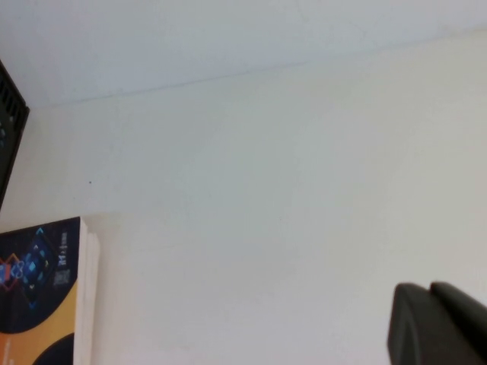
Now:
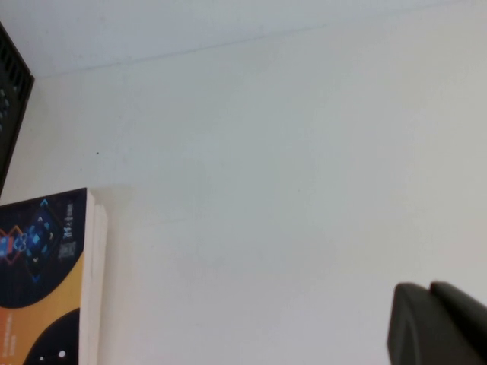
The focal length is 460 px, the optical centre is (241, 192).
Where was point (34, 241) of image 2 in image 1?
[30, 268]
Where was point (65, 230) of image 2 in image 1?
[60, 257]
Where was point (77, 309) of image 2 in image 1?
[71, 334]
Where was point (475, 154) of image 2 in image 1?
[442, 186]
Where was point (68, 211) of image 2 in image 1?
[62, 240]
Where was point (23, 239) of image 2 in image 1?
[20, 266]
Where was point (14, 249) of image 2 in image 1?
[11, 276]
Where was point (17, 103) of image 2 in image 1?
[12, 134]
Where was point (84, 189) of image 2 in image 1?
[78, 218]
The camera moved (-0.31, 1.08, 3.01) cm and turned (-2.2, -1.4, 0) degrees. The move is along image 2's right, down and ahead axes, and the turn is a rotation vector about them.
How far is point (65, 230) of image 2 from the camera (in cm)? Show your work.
Same point in image 1: (60, 257)
Lens distortion: small
Corrected for the turn = (60, 257) rotated by (2.2, 1.4, 0) degrees = (74, 239)
Disparity in x = 74 - 65 = 9 px, too small to triangulate
Estimated depth: about 39.7 cm
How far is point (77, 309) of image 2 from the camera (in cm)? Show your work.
Same point in image 1: (71, 334)
Lens distortion: small
Corrected for the turn = (71, 334) rotated by (2.2, 1.4, 0) degrees = (85, 314)
Disparity in x = 85 - 77 = 8 px, too small to triangulate
Estimated depth: about 34.9 cm
